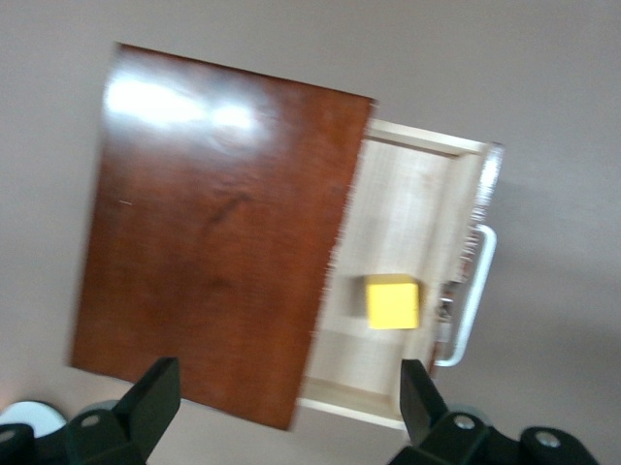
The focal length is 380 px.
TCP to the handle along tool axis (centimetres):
24.7
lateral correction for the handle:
right
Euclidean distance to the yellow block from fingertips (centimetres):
24.9
